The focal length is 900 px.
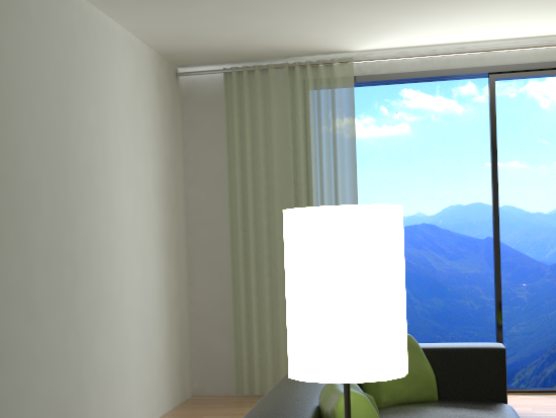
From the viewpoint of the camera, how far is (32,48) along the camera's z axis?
14.6 ft

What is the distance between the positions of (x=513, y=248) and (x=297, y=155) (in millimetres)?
6746

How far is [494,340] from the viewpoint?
12853 millimetres

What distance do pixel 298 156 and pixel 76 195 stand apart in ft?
8.02

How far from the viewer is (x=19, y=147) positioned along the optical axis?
4.23 metres

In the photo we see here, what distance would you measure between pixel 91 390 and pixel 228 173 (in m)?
2.56

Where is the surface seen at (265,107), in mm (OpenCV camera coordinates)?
(-101, -784, 7065)

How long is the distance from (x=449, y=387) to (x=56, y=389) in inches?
79.3

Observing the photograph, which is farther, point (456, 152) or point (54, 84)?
point (456, 152)

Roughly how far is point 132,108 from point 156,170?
615mm

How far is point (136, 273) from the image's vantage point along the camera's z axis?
232 inches

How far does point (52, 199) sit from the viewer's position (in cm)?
458

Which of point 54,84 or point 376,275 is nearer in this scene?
point 376,275

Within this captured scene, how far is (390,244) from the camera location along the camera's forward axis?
2.04 m

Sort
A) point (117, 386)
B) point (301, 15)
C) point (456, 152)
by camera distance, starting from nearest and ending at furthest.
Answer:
point (117, 386) < point (301, 15) < point (456, 152)

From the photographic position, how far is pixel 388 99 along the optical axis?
1314cm

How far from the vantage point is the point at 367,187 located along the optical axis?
1309 cm

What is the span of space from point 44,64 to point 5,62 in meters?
0.46

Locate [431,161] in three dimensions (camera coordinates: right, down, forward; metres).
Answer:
(2.19, -0.67, 13.07)

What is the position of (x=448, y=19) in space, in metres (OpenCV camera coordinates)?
(1.12, -1.24, 6.09)

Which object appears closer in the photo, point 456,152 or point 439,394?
point 439,394

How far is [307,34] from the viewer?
6.33 metres

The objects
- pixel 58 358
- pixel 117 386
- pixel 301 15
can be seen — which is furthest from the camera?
pixel 301 15
